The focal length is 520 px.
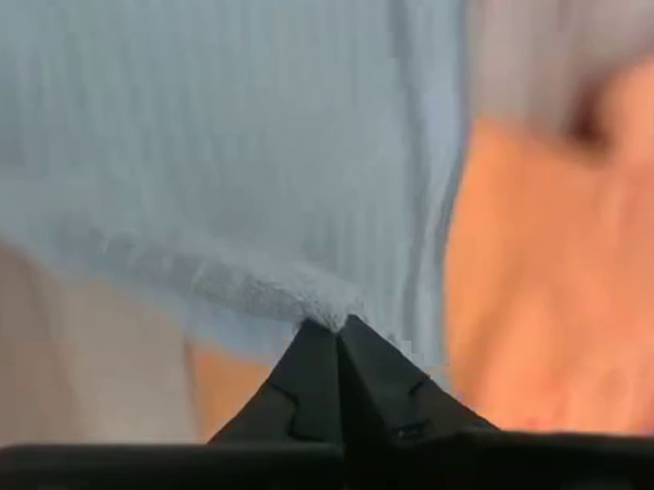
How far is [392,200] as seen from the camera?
207 mm

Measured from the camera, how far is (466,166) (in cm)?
22.1

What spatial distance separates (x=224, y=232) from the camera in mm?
177

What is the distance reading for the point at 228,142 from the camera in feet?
0.56

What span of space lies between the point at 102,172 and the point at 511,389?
0.20 meters

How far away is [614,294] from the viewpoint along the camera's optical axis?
0.816 ft

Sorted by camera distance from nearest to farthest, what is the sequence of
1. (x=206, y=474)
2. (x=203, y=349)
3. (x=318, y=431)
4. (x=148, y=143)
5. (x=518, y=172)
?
(x=206, y=474), (x=318, y=431), (x=148, y=143), (x=203, y=349), (x=518, y=172)

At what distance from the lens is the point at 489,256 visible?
0.780 ft

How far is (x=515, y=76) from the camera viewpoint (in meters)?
0.23

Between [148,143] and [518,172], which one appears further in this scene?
[518,172]

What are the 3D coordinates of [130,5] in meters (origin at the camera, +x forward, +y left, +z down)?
(0.146, 0.057, -0.070)

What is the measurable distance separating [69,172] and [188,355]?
0.08m

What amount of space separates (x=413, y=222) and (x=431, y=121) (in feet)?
0.13

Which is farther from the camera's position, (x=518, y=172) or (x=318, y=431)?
(x=518, y=172)

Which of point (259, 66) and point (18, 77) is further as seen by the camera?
point (259, 66)

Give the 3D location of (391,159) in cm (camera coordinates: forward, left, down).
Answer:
(20.3, -2.4, -3.2)

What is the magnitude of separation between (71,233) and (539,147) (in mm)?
191

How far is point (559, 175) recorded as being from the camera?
23.8cm

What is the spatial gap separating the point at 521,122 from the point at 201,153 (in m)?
0.14

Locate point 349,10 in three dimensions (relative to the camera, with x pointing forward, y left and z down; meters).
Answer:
(0.181, -0.007, -0.081)

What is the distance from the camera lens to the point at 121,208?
0.520 ft

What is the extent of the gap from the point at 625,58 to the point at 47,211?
0.842 feet

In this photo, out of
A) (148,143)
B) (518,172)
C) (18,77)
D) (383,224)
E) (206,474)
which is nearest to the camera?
(206,474)
